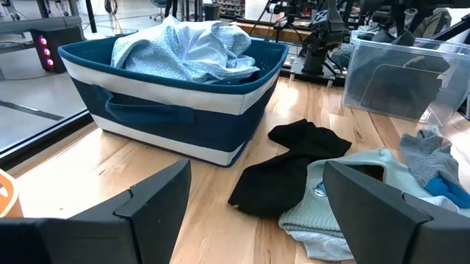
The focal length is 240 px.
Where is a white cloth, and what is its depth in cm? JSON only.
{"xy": [192, 51], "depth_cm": 35.5}
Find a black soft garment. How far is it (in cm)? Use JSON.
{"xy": [269, 188], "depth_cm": 28.9}
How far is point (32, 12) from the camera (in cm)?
294.5
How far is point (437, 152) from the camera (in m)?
0.38
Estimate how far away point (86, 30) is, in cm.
337.3
